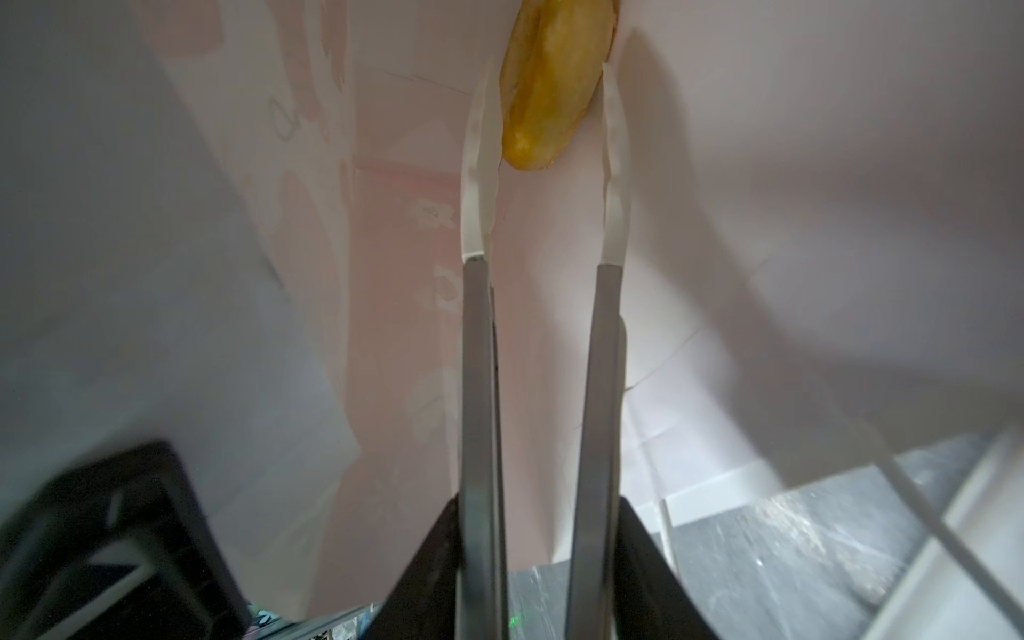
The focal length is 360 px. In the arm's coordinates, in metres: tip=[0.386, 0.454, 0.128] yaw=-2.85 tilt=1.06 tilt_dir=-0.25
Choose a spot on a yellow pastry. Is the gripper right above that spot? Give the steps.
Yellow pastry: pixel (560, 43)
Going straight down, the gripper lands at: (740, 436)
Error right in the picture ≈ -0.049 m
Error up in the picture ≈ 0.164 m
Picture right, in the arm's axes = (cos(yaw), sin(yaw)) = (cos(-2.85), sin(-2.85)) = (-0.958, -0.287)
Picture up, in the arm's axes = (-sin(yaw), cos(yaw)) = (0.287, -0.958)
Move = error right × picture right + error up × picture up = -0.049 × (-0.958, -0.287) + 0.164 × (0.287, -0.958) = (0.094, -0.143) m
New position = tip + move = (0.386, 0.454) + (0.094, -0.143) = (0.480, 0.311) m
Distance to move = √(0.094² + (-0.143)²) = 0.171 m
Lined up (within 0.02 m)? 0.171 ≥ 0.02, so no
